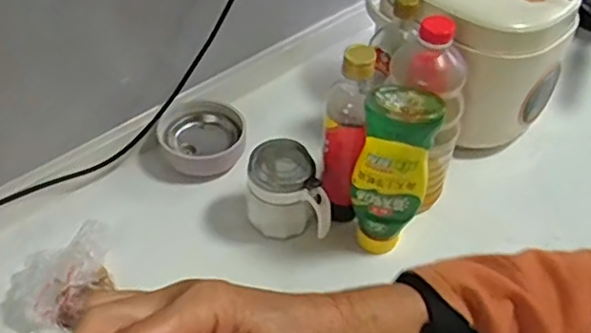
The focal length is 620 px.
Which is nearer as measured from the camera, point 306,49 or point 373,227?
point 373,227

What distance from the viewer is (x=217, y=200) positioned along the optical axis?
2.655 ft

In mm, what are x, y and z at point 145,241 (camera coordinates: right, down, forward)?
(-187, 94, 776)

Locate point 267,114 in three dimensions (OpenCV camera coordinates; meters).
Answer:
(-0.043, -0.081, 0.974)

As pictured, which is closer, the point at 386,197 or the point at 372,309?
the point at 372,309

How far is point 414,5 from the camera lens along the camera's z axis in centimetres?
77.1

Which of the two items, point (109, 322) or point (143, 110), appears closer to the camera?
point (109, 322)

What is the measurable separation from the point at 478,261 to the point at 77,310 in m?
0.481

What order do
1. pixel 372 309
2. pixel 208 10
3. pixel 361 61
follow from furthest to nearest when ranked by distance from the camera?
pixel 208 10
pixel 361 61
pixel 372 309

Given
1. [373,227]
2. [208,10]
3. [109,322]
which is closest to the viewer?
[109,322]

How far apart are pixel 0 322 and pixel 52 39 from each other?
33.5 centimetres

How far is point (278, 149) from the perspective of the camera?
0.768 meters

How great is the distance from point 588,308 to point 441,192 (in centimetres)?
49.7

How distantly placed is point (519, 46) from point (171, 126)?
466 millimetres

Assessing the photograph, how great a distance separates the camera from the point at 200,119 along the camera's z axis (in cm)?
88.9

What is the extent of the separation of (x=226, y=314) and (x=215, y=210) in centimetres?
53.6

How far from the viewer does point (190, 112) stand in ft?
2.884

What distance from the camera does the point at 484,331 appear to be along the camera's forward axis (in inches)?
12.78

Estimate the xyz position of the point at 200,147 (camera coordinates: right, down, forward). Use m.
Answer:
(-0.134, -0.027, 0.871)

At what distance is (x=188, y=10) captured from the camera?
33.51 inches

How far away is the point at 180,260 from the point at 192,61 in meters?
0.292

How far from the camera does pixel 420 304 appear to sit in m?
0.324

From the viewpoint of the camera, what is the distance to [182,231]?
2.579ft
